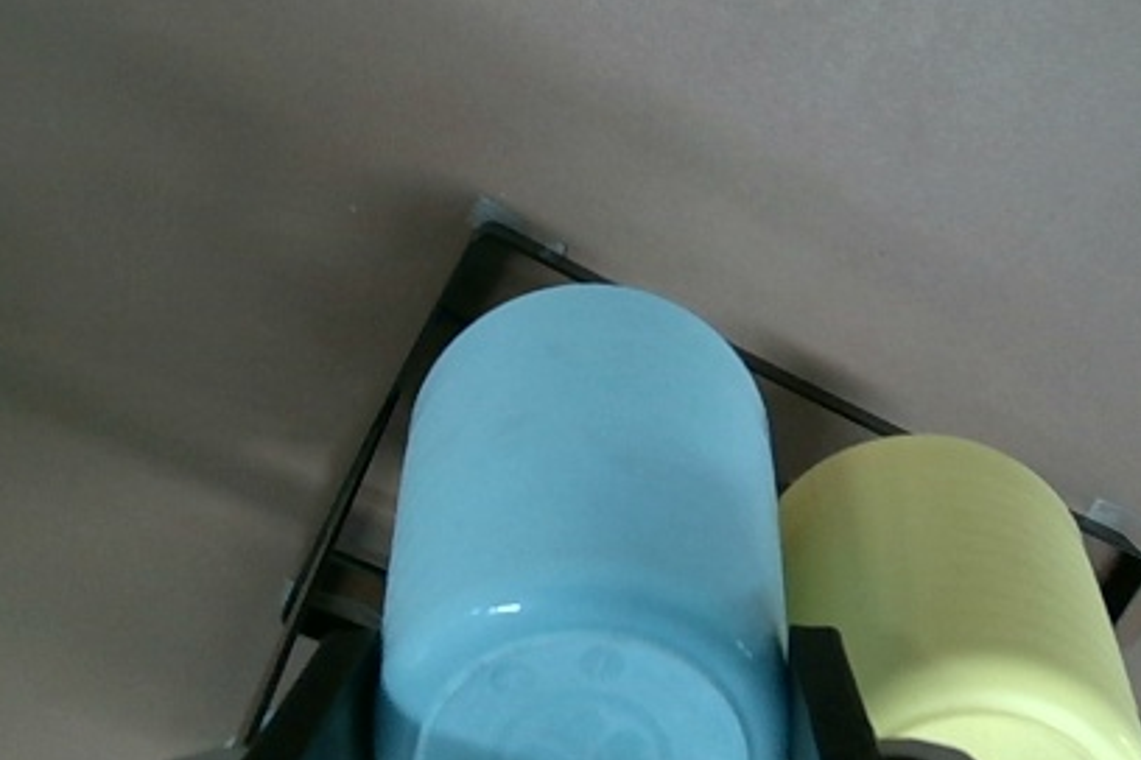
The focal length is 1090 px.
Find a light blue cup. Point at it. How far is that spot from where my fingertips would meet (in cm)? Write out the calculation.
Where the fingertips would meet: at (583, 678), depth ~ 16.4 cm
Light blue cup: at (583, 618), depth ~ 13.4 cm
Forward = object depth - fingertip depth = 13.4 - 16.4 = -3.0 cm
Right of the fingertips ~ 0.2 cm
Down from the fingertips ~ -1.9 cm
Straight-line distance = sqrt(forward**2 + right**2 + down**2) = sqrt((-3.0)**2 + 0.2**2 + (-1.9)**2) = 3.6 cm
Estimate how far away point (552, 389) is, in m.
0.173
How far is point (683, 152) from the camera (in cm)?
29.8
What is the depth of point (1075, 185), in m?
0.310
